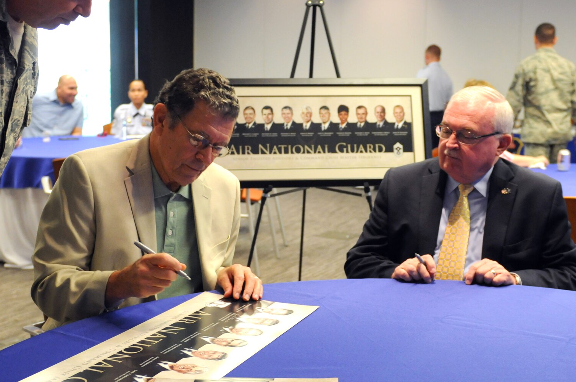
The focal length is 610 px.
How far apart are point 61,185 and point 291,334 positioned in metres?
0.72

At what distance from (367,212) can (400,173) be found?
17.7 ft

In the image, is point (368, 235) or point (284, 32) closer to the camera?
point (368, 235)

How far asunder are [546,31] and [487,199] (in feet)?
15.3

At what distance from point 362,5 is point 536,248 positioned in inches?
328

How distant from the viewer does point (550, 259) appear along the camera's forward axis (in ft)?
6.47

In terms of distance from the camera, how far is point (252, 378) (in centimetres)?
107

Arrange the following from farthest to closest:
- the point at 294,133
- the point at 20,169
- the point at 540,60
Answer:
the point at 540,60 → the point at 20,169 → the point at 294,133

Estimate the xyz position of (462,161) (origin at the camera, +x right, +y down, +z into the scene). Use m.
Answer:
(0.59, -0.10, 2.04)

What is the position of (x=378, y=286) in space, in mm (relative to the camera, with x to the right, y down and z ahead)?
(245, 259, 1656)

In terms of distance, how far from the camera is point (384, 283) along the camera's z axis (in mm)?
1678

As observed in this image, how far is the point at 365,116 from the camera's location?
319 cm

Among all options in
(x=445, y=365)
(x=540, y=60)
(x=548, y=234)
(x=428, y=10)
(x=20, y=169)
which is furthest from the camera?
(x=428, y=10)

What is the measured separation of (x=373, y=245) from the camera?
7.13 feet

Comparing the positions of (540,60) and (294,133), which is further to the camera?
(540,60)

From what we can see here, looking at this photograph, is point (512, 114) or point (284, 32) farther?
point (284, 32)

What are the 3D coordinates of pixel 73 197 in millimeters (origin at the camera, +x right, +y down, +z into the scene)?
(-538, 16, 1556)

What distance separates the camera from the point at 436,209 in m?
2.11

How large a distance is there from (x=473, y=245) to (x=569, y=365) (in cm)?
92

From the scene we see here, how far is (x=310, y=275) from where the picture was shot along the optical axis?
15.4ft

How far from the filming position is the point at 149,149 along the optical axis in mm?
1713

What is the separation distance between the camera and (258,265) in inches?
192

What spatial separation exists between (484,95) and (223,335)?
4.31ft
